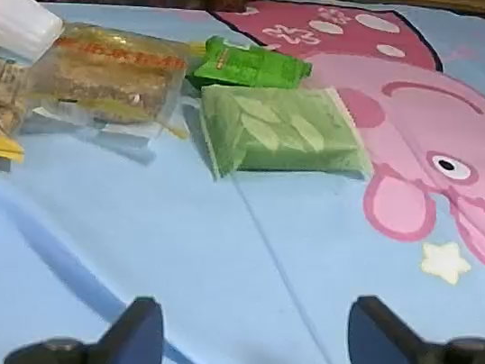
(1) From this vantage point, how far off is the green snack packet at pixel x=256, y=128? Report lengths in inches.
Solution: 13.1 inches.
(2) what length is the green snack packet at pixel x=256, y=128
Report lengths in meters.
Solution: 0.081 meters.
